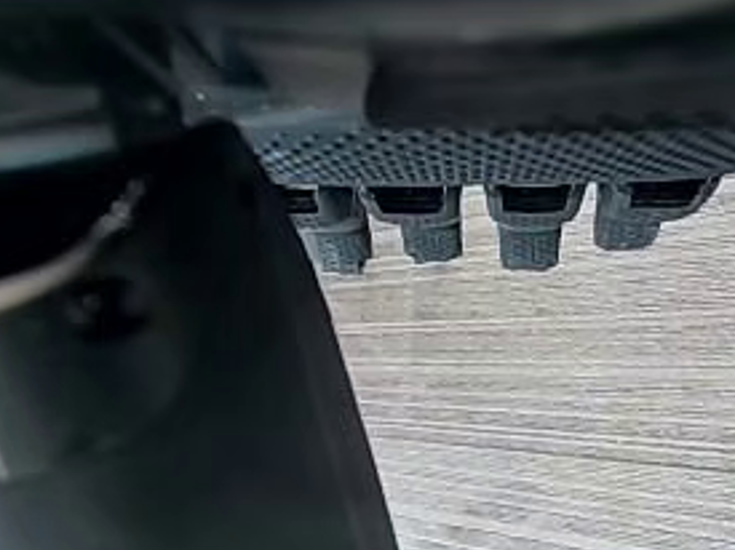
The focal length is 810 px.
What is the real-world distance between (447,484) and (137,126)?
34.46 inches

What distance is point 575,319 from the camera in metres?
0.79

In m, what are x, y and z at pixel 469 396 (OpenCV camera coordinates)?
(0.112, 0.135, 0.885)

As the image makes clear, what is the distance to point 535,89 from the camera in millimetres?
58

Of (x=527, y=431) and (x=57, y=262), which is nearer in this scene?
(x=57, y=262)

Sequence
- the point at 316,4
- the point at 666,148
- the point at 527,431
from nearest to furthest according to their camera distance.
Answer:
1. the point at 316,4
2. the point at 666,148
3. the point at 527,431

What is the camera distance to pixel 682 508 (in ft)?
2.22

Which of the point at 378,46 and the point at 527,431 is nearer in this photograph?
the point at 378,46

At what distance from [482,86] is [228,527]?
3.6 centimetres

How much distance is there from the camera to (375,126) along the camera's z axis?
68 mm

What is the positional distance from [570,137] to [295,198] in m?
0.04

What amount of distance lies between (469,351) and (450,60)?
0.85 m

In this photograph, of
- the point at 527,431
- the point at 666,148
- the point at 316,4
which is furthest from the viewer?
the point at 527,431

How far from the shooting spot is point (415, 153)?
86 millimetres

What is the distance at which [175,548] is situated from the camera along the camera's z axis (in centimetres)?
5.6

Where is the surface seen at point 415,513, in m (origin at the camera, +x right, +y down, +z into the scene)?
(0.054, 0.282, 0.923)

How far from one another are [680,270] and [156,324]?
28.58 inches

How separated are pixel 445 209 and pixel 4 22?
0.07m

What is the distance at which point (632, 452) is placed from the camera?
0.72 m

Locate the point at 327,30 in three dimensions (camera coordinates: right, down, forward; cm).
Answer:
(-0.2, -1.5, 5.5)

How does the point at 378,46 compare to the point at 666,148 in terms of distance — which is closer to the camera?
the point at 378,46

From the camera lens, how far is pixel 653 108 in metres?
0.06

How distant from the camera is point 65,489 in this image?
55mm
